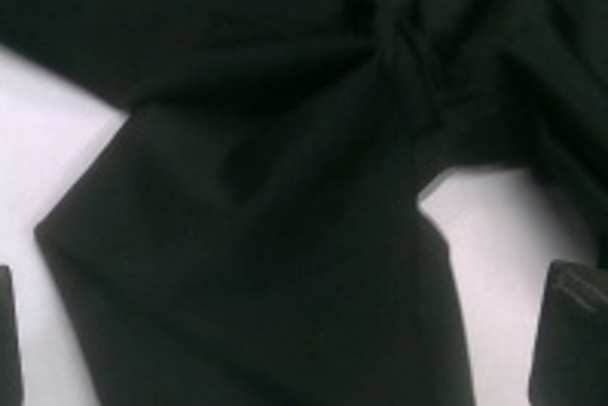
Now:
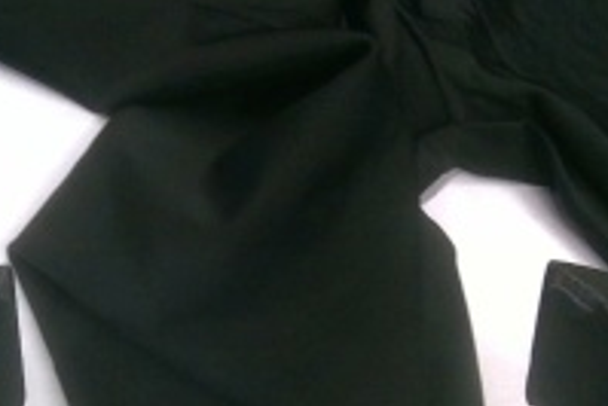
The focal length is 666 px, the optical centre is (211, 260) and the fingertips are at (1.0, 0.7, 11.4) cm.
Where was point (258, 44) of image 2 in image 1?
[270, 51]
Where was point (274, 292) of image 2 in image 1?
[281, 277]
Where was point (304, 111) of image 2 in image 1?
[311, 113]
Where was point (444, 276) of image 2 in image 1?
[438, 270]
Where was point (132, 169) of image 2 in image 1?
[152, 161]
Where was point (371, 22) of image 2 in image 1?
[375, 33]
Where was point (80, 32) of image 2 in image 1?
[105, 35]
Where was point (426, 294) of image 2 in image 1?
[421, 286]
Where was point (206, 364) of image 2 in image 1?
[216, 339]
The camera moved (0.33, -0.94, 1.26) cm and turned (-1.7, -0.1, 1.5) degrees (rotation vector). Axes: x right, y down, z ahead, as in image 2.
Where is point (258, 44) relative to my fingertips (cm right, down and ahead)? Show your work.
Same point in image 1: (270, 51)
Lens distortion: small
Corrected for the turn = (270, 51) rotated by (1.7, 0.1, -1.5) degrees = (266, 28)
Disparity in y = 28 - 44 = -16 px
Pixels from centre = 28 - 260 = -232 px
Depth = (focal length * move down - pixels from centre * move ahead) / disparity = (666 * (-0.94) - (-232) * 1.26) / (-16) = (-626.04 - (-292.32)) / (-16) = -333.72 / (-16) = 20.9 cm
Right of the camera = (x - centre x) * depth / focal length = (258 - 211) * 20.9 / 666 = 1.5 cm
Down from the camera = (y - centre y) * depth / focal length = (44 - 260) * 20.9 / 666 = -6.8 cm
Offset = (right, down, depth) - fingertips = (1.5, -6.8, 20.9) - (1.0, 0.7, 11.4) = (0.5, -7.5, 9.5) cm
Between the fingers? no
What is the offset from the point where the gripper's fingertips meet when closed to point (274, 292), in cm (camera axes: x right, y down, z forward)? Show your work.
Same point in image 1: (281, 277)
Lens distortion: small
Corrected for the turn = (281, 277) rotated by (1.7, 0.1, -1.5) degrees = (282, 255)
Disparity in y = 255 - 292 = -37 px
Pixels from centre = 255 - 260 = -5 px
Depth = (focal length * move down - pixels from centre * move ahead) / disparity = (666 * (-0.94) - (-5) * 1.26) / (-37) = (-626.04 - (-6.3)) / (-37) = -619.74 / (-37) = 16.7 cm
Right of the camera = (x - centre x) * depth / focal length = (274 - 211) * 16.7 / 666 = 1.6 cm
Down from the camera = (y - centre y) * depth / focal length = (292 - 260) * 16.7 / 666 = 0.8 cm
Offset = (right, down, depth) - fingertips = (1.6, 0.8, 16.7) - (1.0, 0.7, 11.4) = (0.6, 0.1, 5.3) cm
Between the fingers? no
